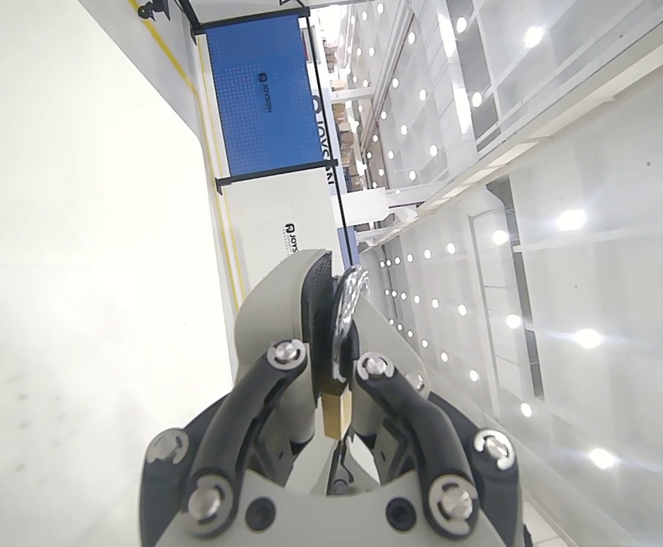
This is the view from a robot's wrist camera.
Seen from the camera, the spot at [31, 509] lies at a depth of 189 mm.
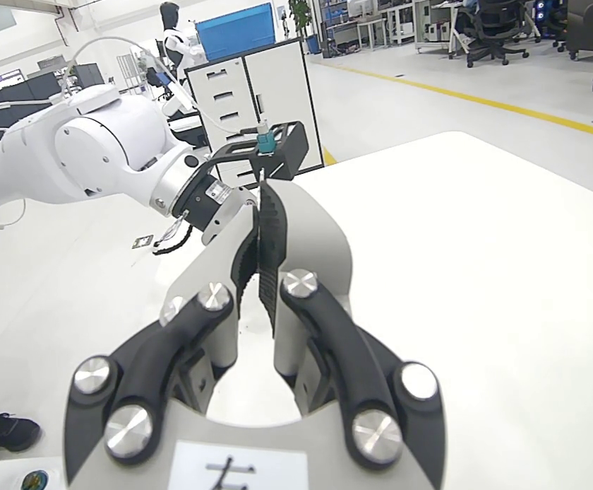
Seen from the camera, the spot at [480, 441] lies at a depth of 254 mm.
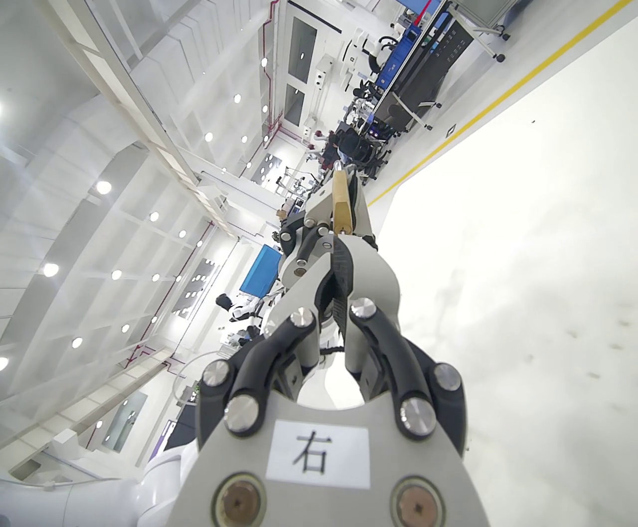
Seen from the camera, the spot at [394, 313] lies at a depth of 94 mm.
